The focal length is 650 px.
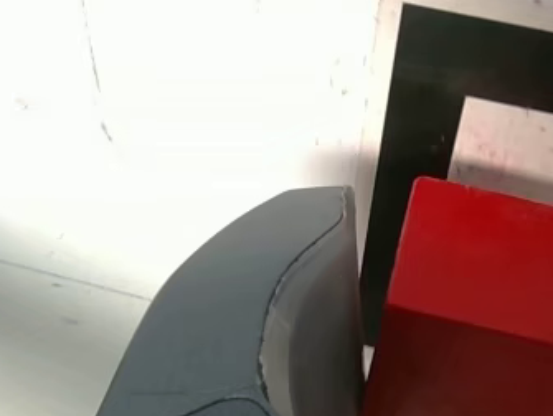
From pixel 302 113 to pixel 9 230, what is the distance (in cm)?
11.6

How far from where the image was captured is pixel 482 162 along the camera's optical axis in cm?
15.6

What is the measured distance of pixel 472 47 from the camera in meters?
0.14

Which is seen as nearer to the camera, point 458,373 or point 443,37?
point 458,373

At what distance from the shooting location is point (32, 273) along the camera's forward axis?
0.23m

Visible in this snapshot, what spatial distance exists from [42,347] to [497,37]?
202 millimetres

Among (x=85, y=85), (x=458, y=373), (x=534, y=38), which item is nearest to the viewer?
(x=458, y=373)

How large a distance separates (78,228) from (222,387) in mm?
148

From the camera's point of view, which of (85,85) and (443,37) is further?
(85,85)

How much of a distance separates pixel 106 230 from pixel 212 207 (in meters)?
0.04

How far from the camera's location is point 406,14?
0.14 meters

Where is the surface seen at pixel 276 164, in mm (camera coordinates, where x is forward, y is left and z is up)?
(177, 0, 12)

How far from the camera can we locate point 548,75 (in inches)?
5.52

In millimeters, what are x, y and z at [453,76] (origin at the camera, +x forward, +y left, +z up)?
(148, -41, 31)

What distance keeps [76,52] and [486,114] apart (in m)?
0.11

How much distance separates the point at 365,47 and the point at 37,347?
17.9cm

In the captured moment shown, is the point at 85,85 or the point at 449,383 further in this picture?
the point at 85,85

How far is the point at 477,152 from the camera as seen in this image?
6.13 inches

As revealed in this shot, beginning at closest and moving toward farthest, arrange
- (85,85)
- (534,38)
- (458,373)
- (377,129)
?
(458,373) < (534,38) < (377,129) < (85,85)

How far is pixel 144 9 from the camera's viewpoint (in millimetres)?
166

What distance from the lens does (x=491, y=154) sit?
15.5 cm

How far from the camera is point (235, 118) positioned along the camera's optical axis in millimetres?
174

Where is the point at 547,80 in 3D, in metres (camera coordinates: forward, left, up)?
(0.141, -0.061, 0.029)
